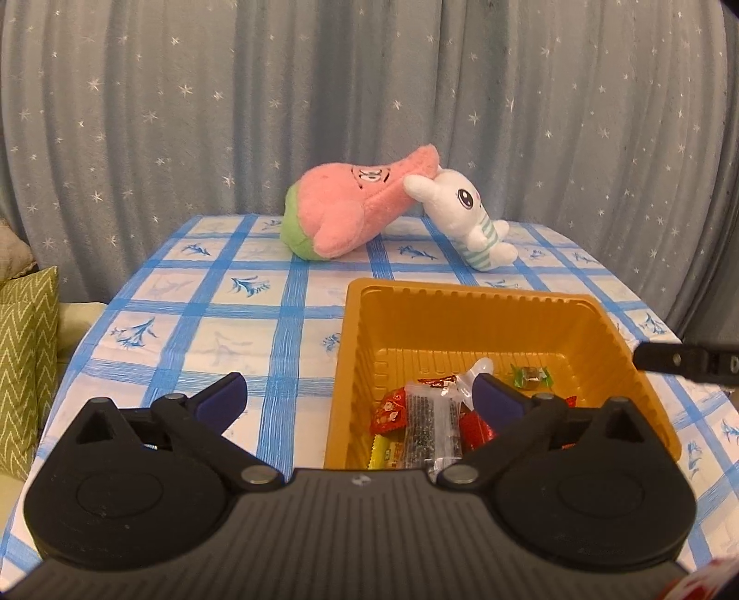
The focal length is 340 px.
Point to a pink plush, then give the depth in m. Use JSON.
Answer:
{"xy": [351, 208], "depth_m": 0.431}

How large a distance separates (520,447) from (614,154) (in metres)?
0.912

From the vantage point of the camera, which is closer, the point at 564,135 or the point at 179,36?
the point at 179,36

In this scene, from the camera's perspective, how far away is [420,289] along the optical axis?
317mm

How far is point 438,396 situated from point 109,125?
78.8 cm

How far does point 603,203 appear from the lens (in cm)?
71.3

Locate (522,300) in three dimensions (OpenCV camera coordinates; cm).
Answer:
(16.1, 0.8, 31.5)

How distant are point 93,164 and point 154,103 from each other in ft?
0.654

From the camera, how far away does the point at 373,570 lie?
0.038 meters

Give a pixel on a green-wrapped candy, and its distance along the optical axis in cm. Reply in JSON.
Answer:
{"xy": [531, 376], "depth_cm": 29.2}

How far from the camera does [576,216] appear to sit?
2.475 feet

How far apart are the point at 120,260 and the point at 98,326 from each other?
18.38 inches

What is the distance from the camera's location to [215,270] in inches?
17.99

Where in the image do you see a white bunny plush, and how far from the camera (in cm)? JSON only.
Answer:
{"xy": [467, 217], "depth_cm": 43.2}

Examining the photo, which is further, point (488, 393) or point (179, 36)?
point (179, 36)

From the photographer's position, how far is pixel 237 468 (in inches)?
2.39

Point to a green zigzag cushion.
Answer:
(23, 360)

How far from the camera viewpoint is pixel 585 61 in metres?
0.539

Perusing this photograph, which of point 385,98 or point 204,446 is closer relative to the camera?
point 204,446

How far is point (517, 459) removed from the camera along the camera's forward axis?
0.064 meters

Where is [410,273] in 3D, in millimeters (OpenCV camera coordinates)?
(71, -26, 478)

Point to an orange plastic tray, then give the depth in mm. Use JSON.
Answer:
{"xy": [462, 296], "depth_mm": 317}
